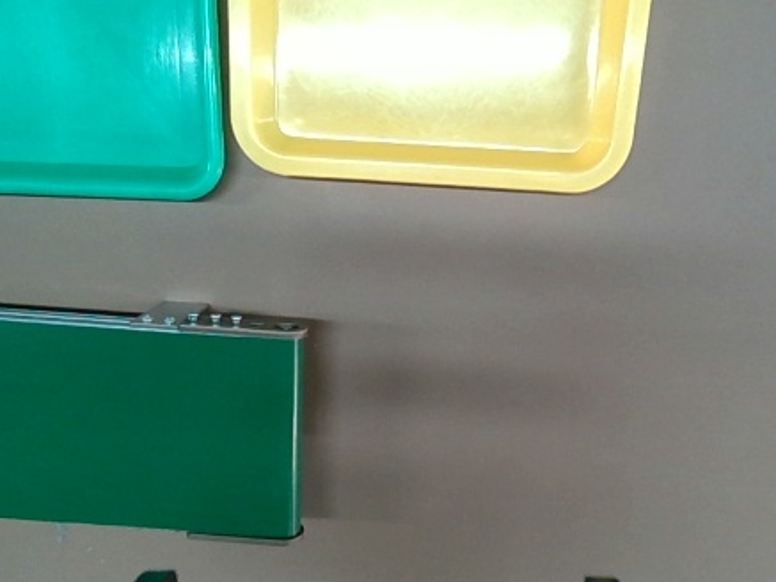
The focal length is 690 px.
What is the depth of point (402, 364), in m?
0.527
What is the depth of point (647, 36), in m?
0.458
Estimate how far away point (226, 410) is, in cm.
46.6
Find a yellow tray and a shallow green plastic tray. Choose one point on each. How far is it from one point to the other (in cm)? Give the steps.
Yellow tray: pixel (421, 48), depth ≈ 46.3 cm
Shallow green plastic tray: pixel (39, 48), depth ≈ 46.6 cm
Offset in the image plane ≈ 26.2 cm
Depth offset = 46.6 - 46.3 = 0.3 cm
Distance = √(offset in the image plane² + depth offset²) = √(26.2² + 0.3²) = 26.2 cm
